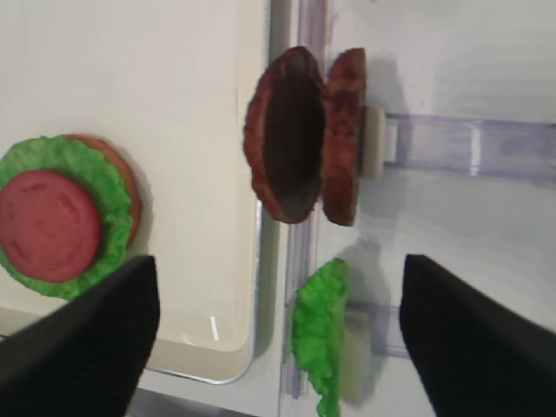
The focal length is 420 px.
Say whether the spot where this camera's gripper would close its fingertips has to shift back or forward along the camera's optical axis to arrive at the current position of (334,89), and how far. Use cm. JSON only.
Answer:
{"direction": "forward", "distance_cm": 6.0}

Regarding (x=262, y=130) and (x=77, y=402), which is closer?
(x=77, y=402)

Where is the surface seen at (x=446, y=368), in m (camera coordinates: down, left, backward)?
(0.038, -0.036, -0.094)

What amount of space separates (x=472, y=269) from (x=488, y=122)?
0.300ft

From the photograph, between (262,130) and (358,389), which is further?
(358,389)

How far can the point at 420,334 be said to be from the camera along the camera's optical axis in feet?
0.353

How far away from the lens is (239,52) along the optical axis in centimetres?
27.9

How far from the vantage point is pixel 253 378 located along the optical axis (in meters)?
0.312

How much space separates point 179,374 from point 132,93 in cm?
20.1

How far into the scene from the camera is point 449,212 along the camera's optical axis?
10.52 inches

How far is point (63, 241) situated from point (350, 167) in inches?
8.48

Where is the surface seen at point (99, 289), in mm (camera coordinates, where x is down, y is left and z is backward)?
(21, 41, -96)

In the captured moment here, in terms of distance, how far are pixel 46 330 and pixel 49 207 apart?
244mm

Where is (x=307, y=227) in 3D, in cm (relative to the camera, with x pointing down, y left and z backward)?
(2.2, -1.8, -29.0)

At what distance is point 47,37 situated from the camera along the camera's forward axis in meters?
0.308

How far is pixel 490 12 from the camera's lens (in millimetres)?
245

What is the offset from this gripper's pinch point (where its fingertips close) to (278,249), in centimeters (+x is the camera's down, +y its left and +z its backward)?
(1.3, 0.1, -17.3)

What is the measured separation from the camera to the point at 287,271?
0.296 metres

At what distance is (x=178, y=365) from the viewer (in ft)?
1.004

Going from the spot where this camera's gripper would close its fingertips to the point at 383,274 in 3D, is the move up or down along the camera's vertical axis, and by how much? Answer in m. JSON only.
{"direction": "down", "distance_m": 0.027}

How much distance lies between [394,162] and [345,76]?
0.325ft

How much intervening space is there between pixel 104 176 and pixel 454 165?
229mm

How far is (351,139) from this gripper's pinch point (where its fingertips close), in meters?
0.081

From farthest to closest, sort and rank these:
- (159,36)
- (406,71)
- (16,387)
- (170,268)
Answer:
(170,268), (159,36), (406,71), (16,387)

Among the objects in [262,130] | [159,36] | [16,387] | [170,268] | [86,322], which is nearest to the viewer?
[16,387]

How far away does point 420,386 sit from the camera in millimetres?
288

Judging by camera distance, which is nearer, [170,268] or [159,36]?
[159,36]
